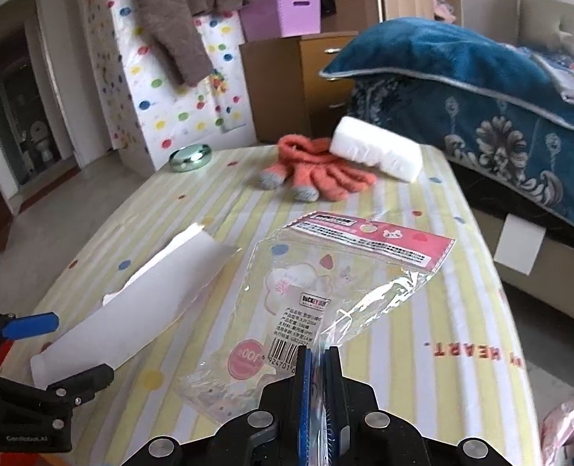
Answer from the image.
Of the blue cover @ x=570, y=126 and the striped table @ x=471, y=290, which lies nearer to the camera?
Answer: the striped table
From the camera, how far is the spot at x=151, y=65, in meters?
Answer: approximately 1.222 m
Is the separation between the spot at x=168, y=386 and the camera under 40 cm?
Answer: yes
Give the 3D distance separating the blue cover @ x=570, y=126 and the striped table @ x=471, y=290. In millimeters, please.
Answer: approximately 334 mm
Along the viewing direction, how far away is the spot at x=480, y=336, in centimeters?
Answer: approximately 16.9 cm
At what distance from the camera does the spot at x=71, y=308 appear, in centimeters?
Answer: approximately 25.4 cm
